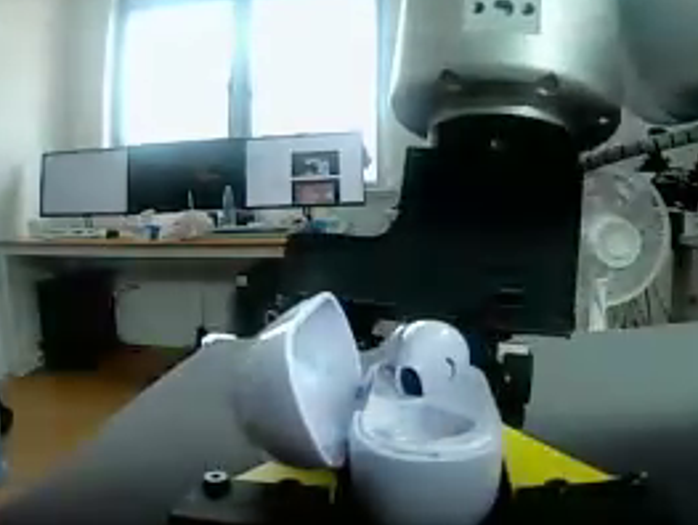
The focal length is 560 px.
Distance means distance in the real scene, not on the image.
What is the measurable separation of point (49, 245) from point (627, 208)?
2.27 m

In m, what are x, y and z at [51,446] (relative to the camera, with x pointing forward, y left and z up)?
(1.853, 1.156, -0.717)

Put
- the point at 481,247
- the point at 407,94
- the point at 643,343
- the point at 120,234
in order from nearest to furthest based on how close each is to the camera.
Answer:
the point at 481,247, the point at 407,94, the point at 643,343, the point at 120,234

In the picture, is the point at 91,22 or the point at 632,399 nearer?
the point at 632,399

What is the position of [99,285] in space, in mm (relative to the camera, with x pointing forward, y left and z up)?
(2946, 1416, -146)

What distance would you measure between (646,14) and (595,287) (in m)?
1.00

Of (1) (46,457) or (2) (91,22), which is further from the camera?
(2) (91,22)

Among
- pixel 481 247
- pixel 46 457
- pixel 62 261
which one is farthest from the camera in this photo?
pixel 62 261

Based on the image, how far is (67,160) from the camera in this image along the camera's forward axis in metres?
2.58

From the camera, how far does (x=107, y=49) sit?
2941 mm

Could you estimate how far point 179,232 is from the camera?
2239 millimetres

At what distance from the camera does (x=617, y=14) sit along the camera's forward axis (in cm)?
18.9

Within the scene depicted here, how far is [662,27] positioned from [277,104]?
2.96 meters

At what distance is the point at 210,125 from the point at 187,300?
3.240ft

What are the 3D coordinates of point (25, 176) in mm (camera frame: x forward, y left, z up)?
(2657, 1780, 426)

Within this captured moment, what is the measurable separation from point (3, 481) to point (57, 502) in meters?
1.72

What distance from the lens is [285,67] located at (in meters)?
2.96

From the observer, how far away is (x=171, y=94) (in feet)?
10.04

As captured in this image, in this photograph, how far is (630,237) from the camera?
0.98 m

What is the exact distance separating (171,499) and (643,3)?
380 millimetres

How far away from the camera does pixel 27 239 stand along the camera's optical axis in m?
2.39

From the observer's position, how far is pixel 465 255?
0.18 metres
